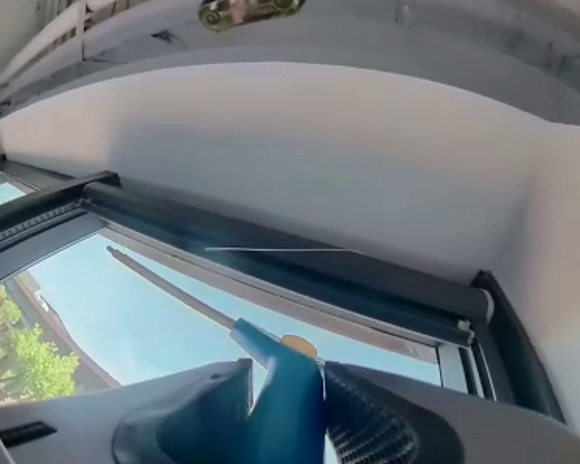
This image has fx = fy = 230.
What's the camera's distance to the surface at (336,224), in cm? Roughly 35.3 centimeters.
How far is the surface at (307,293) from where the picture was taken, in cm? Roughly 26.9 centimeters.
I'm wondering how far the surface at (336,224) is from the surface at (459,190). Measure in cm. Roughly 18.0 centimeters.
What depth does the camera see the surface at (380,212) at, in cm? Roughly 32.4 centimeters.
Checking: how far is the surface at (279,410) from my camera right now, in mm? Roughly 81 millimeters.
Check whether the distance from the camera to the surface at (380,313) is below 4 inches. No.
